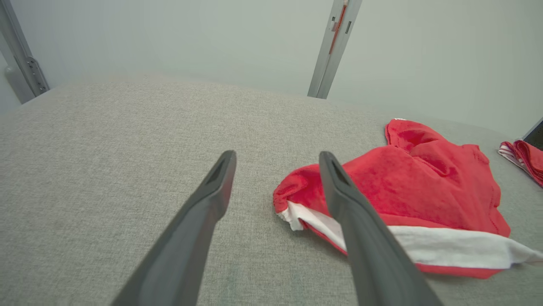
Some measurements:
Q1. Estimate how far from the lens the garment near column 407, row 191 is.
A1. 7.1 inches

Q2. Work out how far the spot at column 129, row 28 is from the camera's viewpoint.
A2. 24.8 inches

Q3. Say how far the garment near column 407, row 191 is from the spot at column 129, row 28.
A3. 32.7 inches

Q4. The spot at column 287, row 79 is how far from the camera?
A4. 28.6 inches

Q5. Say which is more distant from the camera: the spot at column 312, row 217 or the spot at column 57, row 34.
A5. The spot at column 57, row 34

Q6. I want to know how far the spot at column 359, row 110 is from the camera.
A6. 16.8 inches

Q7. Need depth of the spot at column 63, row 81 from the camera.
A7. 28.7 inches

